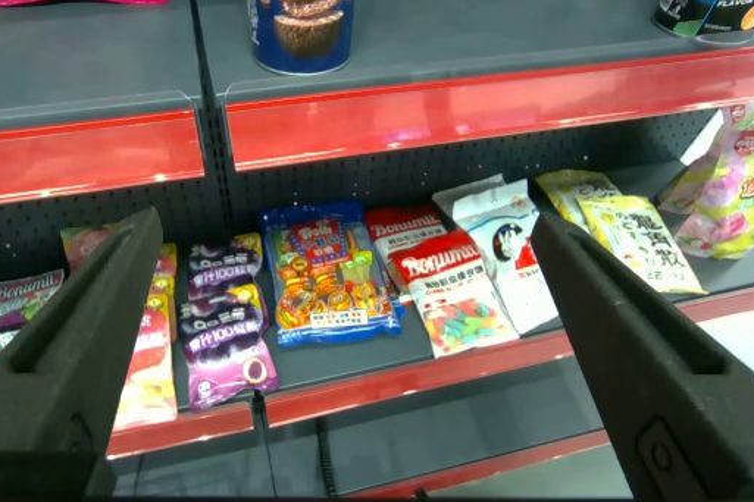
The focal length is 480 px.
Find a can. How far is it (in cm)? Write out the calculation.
Location: (300, 5)
Edges: (252, 25), (352, 25)
Size in pixels = 352 - 252 = 100 px
True size ≈ 6.0 cm
Depth = focal length × true size / size in pixels = 480 × 6.0 / 100 = 28.8 cm
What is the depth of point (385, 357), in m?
0.642
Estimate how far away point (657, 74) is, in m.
0.329
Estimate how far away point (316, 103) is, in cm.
28.7
